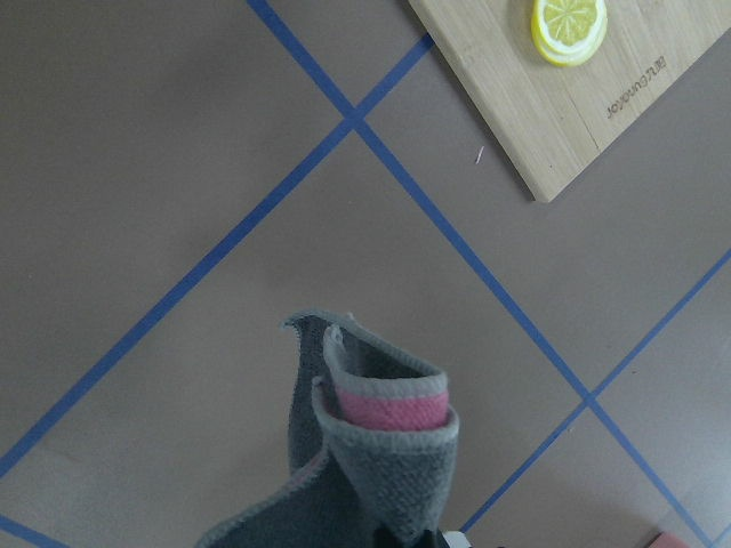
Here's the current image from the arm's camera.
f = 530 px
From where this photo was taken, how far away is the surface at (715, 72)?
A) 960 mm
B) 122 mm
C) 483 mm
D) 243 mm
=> C) 483 mm
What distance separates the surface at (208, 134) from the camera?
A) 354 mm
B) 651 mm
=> A) 354 mm
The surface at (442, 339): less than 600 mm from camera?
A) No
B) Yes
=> B) Yes
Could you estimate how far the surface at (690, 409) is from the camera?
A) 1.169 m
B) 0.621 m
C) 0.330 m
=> B) 0.621 m
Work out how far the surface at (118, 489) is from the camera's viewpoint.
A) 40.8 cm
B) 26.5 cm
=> A) 40.8 cm
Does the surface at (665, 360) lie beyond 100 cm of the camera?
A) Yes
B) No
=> B) No
